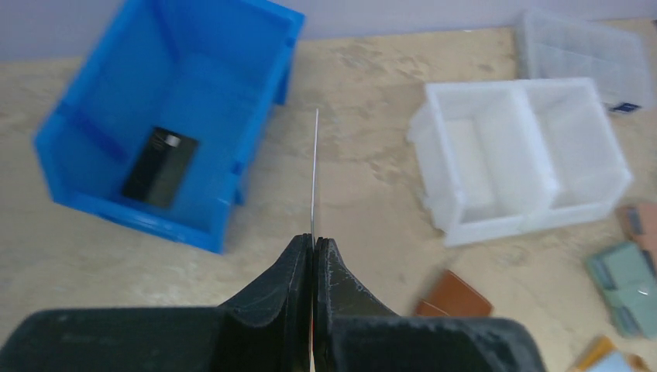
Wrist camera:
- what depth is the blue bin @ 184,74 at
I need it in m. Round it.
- 0.40 m
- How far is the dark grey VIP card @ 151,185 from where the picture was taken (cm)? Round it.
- 36 cm
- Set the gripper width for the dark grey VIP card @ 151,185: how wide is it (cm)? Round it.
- 5 cm
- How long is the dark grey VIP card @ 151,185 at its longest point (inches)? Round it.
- 3 in
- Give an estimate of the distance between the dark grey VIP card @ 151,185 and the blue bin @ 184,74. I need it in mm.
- 142 mm
